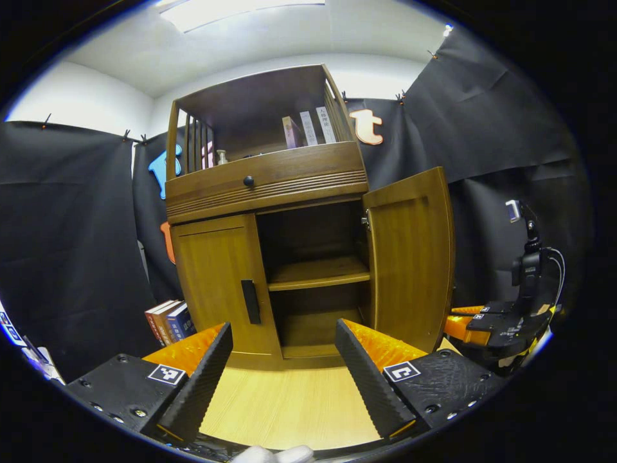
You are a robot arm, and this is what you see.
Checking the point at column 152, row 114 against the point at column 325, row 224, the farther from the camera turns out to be the point at column 152, row 114.
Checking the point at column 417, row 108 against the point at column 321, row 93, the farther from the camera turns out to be the point at column 417, row 108.
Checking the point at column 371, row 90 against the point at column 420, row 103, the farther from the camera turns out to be the point at column 371, row 90.
